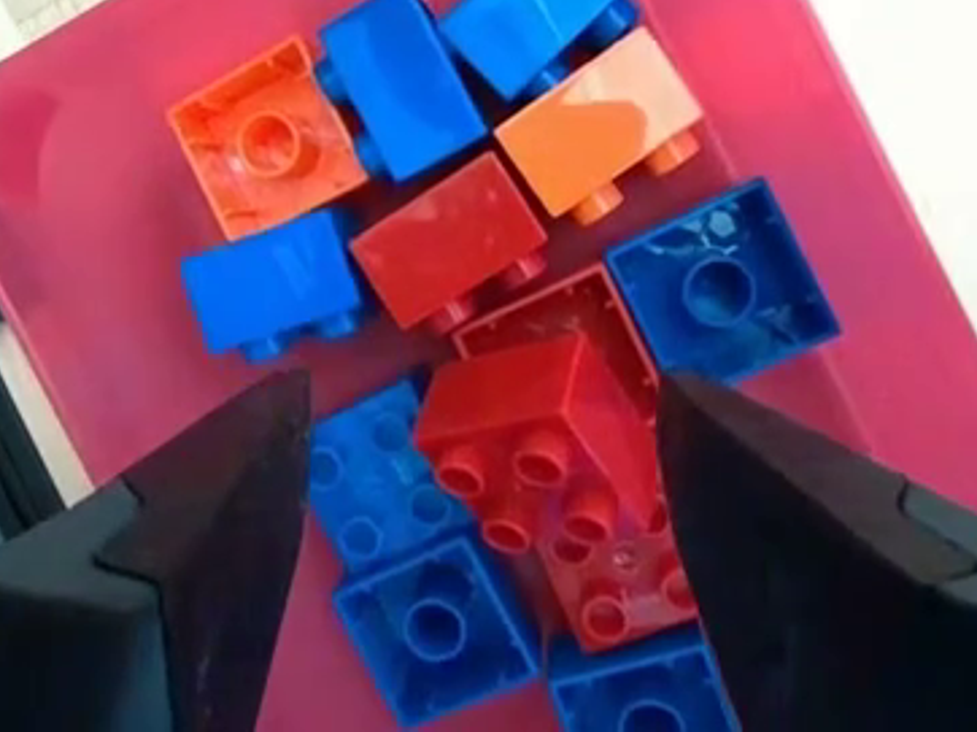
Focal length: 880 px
(1) In this image, is the blue block near (x=711, y=274) narrower than 0.01 meters?
Solution: No
(2) I need the length of the red block near (x=465, y=236). [metres]
Solution: 0.03 meters
(3) Width across the red block near (x=465, y=236), please. [metres]
Solution: 0.02 meters
(4) Determine whether the small orange block near (x=263, y=133) is narrower than 0.044 meters.
Solution: Yes
(5) At what distance from the camera does the red tray near (x=82, y=209) appear in metres?
Solution: 0.17 meters
